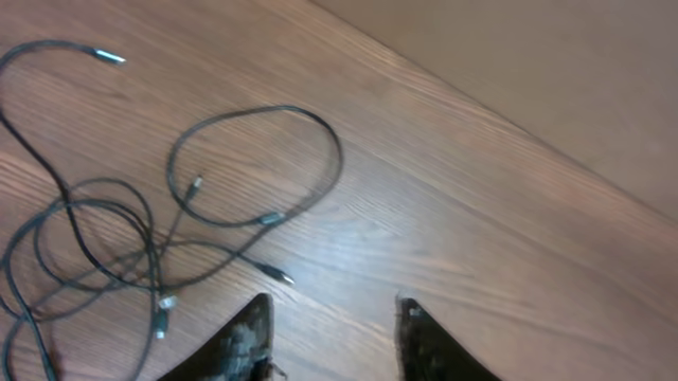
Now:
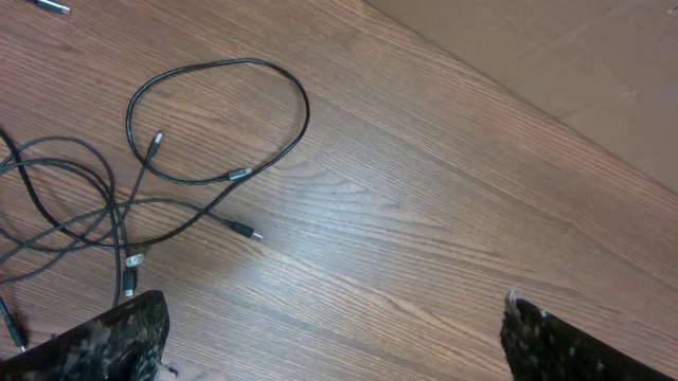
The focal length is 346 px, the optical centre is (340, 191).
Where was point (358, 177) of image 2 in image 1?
[388, 222]
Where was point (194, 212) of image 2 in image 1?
[227, 254]
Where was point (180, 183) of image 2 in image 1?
[215, 226]
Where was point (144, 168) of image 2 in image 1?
[182, 211]
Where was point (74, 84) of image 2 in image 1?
[123, 129]
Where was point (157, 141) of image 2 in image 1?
[196, 184]
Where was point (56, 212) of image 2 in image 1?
[98, 251]
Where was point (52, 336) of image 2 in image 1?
[82, 376]
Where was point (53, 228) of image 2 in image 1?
[94, 267]
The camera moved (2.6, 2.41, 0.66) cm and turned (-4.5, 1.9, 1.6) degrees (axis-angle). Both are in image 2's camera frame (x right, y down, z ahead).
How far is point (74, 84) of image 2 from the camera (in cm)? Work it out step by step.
Same point in image 1: (123, 129)
Lens distortion: small
Without the rotation = (123, 129) rotated by (4.5, -1.9, -1.6) degrees = (101, 105)
Shift in x = 101 - 74 = 27 px
Pixels from centre = 101 - 340 = -239 px
Depth = (focal length × move right - pixels from centre × move ahead) / shift = (346 × 2.6 - (-239) × 0.66) / 27 = (899.6 - (-157.74)) / 27 = 1057.34 / 27 = 39.2 cm
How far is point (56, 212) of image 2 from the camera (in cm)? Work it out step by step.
Same point in image 1: (98, 251)
Lens distortion: small
Without the rotation = (98, 251) rotated by (4.5, -1.9, -1.6) degrees = (85, 231)
Shift in x = 85 - 56 = 29 px
Pixels from centre = 85 - 340 = -255 px
Depth = (focal length × move right - pixels from centre × move ahead) / shift = (346 × 2.6 - (-255) × 0.66) / 29 = (899.6 - (-168.3)) / 29 = 1067.9 / 29 = 36.8 cm
